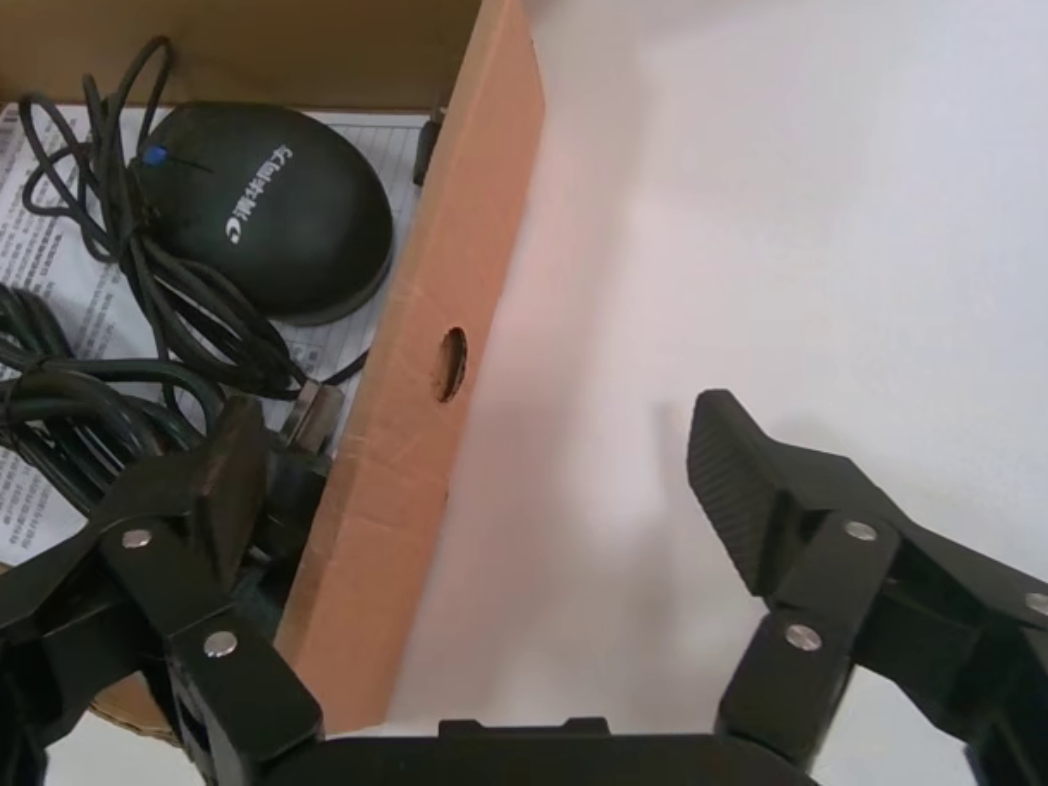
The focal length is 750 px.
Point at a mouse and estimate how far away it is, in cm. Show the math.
Position in the image: (265, 210)
Opposite edges: (222, 272), (324, 123)
Apparent span = √((324 - 222)² + (272 - 123)²) = 181 px
Actual span ≈ 5.1 cm
Depth = focal length × actual span / apparent span = 750 × 5.1 / 181 = 21.1 cm
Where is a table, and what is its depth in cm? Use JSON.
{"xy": [875, 217], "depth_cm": 18.5}
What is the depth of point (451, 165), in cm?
17.1
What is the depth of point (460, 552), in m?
0.199
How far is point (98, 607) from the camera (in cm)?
9.8
